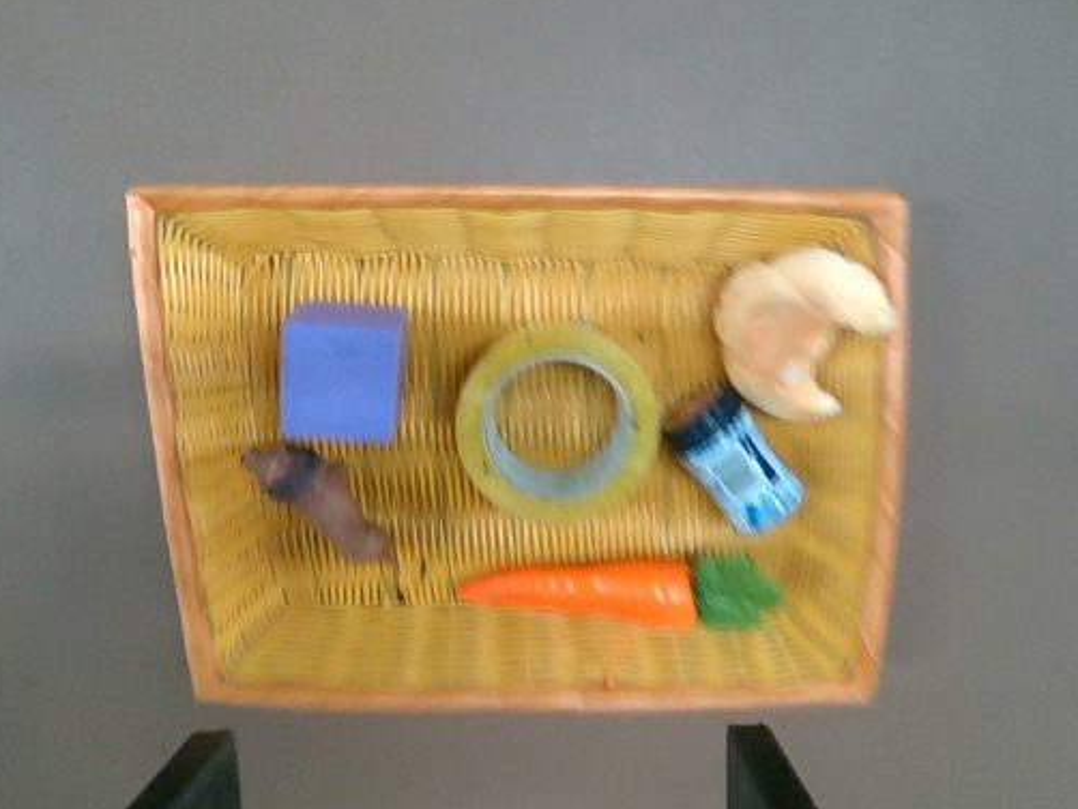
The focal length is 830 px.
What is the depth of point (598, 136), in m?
0.468
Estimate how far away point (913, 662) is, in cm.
54.0
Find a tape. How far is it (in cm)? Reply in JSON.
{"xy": [537, 492], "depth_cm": 48.0}
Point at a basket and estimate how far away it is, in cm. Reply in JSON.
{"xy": [288, 625], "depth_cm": 51.0}
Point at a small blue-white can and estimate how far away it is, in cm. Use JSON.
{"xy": [714, 432], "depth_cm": 46.8}
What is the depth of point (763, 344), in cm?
44.5
